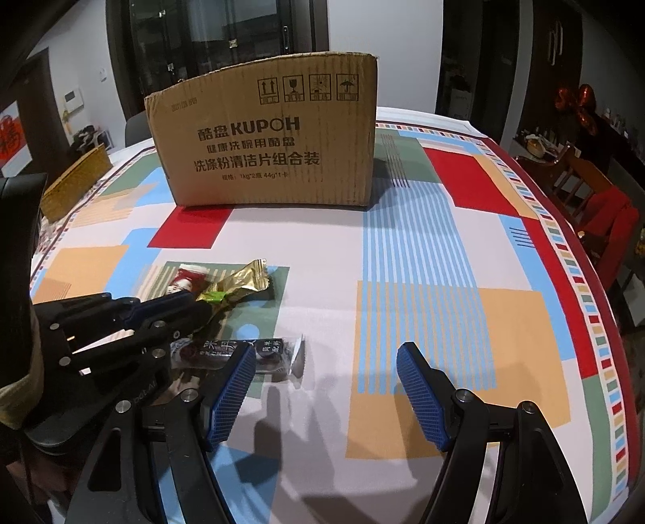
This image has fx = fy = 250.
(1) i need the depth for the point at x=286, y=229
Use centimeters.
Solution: about 23.1 centimetres
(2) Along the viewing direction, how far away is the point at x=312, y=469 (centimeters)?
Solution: about 10.9 centimetres
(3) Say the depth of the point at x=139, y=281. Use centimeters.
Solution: about 20.0 centimetres
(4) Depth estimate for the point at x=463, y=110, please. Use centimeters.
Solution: about 236.6 centimetres
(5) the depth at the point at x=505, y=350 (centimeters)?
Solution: about 14.4 centimetres
